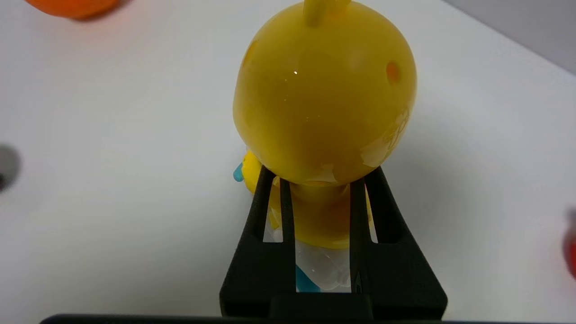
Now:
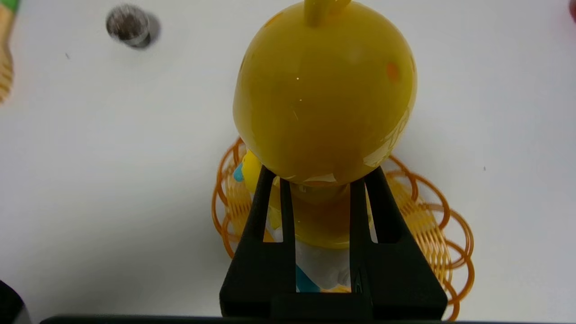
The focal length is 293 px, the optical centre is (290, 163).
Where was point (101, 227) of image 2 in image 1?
out of view
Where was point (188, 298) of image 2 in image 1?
out of view
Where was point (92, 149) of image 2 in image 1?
out of view
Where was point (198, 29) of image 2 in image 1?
[77, 177]
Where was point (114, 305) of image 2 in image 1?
out of view
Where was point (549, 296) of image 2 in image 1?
out of view
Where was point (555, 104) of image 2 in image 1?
out of view
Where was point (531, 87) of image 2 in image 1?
out of view
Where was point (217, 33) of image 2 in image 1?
[98, 188]
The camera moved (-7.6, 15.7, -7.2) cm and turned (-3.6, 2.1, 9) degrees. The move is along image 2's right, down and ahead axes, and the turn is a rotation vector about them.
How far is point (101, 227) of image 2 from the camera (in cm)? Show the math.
Match in image 1: out of view, so can't triangulate
Depth ≈ 25.8 cm
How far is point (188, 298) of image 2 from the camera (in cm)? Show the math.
Match in image 1: out of view, so can't triangulate
Depth ≈ 24.4 cm
